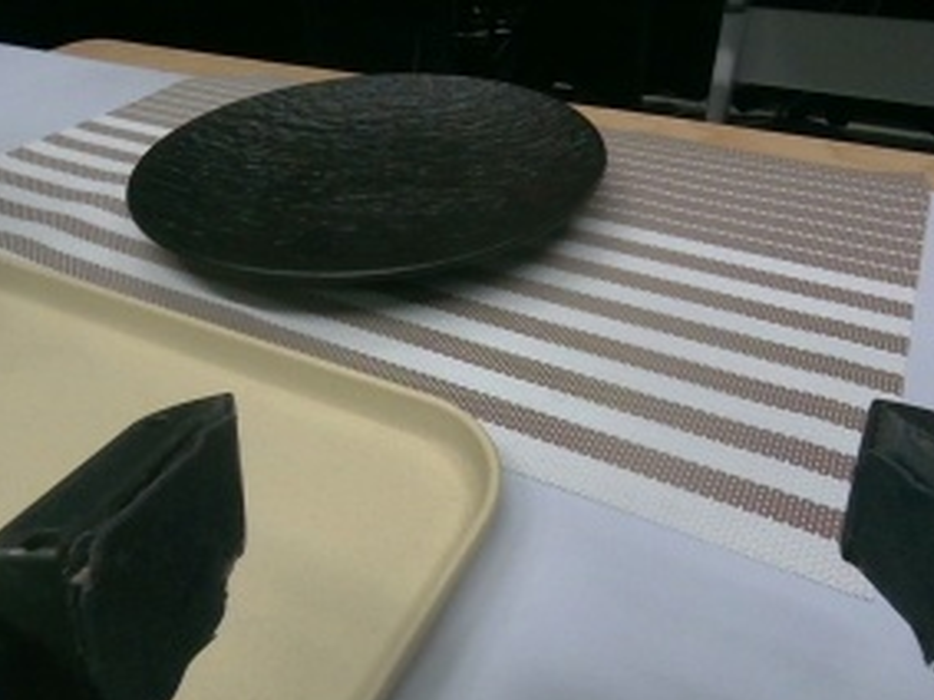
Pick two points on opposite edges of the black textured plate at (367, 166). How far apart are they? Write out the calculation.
Physical span ≈ 20.3 cm
Edge pixels: (130, 176), (602, 176)
Span in pixels = 602 - 130 = 472 px
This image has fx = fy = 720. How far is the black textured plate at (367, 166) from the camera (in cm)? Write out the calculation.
Distance from the camera = focal length · physical span / span in pixels = 720 · 20.3 / 472 = 31.0 cm
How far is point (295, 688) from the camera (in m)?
0.158
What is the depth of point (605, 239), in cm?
30.2
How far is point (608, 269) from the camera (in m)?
0.286
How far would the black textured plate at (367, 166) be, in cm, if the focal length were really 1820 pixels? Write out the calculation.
Distance from the camera = focal length · physical span / span in pixels = 1820 · 20.3 / 472 = 78.3 cm
